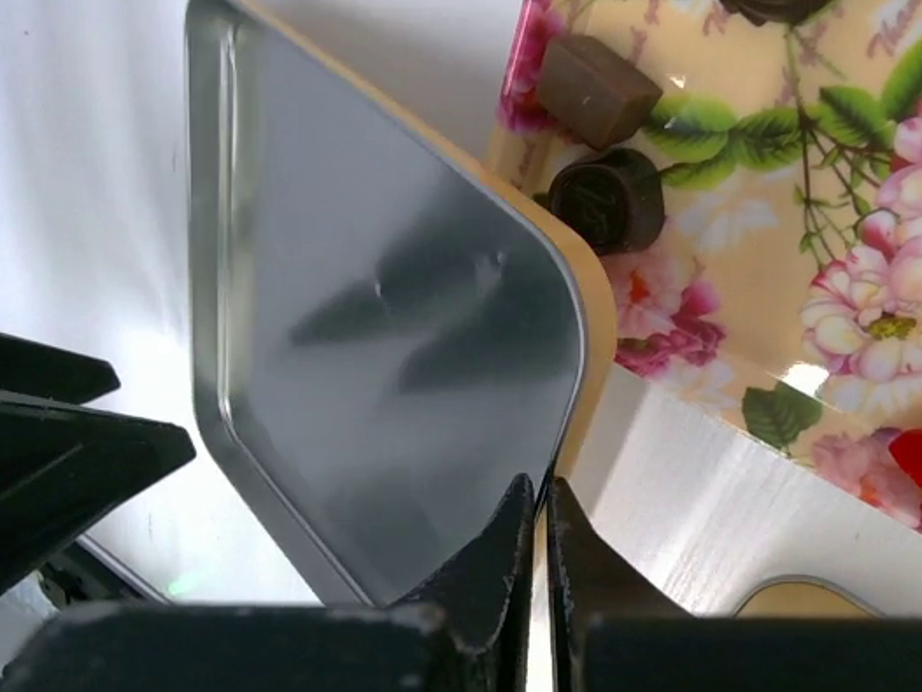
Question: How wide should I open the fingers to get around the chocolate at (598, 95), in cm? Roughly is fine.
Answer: The chocolate at (598, 95): about 3 cm.

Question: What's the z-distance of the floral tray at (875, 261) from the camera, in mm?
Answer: Around 155 mm.

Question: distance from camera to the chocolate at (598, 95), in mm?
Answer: It's about 151 mm away.

